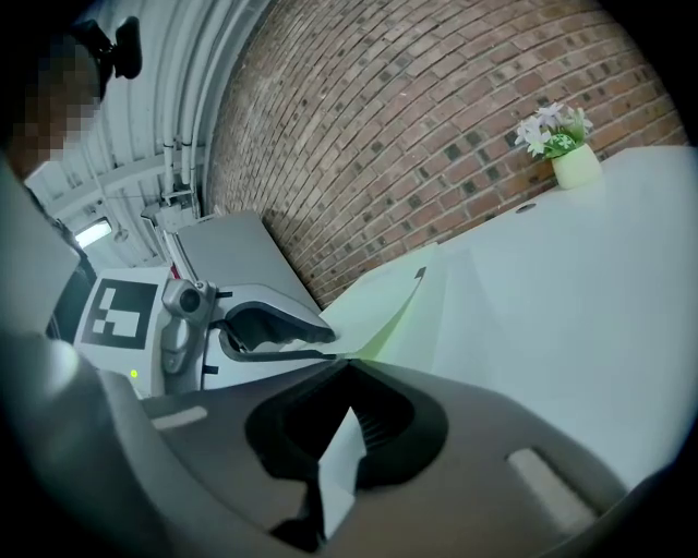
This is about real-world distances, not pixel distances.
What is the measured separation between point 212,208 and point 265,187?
4.421 ft

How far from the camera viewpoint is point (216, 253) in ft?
2.370

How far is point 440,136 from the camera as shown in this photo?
36.6 cm

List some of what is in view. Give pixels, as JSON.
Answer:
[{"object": "cover", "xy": [382, 299]}]

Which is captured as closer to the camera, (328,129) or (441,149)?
(441,149)

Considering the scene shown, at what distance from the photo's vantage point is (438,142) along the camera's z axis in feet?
1.237

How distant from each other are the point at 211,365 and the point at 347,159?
0.713m

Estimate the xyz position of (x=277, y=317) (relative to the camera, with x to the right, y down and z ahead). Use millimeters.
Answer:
(-62, 35, 137)

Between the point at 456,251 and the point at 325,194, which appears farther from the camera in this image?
the point at 325,194

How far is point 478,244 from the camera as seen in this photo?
0.314 metres

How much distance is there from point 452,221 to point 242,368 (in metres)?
0.618

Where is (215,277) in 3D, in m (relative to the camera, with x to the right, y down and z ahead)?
(-0.651, -0.005, 0.687)

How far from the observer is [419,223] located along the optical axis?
21.26 inches

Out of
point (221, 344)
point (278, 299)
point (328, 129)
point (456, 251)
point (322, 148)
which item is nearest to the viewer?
point (221, 344)

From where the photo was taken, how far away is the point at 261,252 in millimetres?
899

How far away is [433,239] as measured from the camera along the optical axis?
536mm

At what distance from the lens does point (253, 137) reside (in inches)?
29.32

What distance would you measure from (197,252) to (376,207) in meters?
0.879
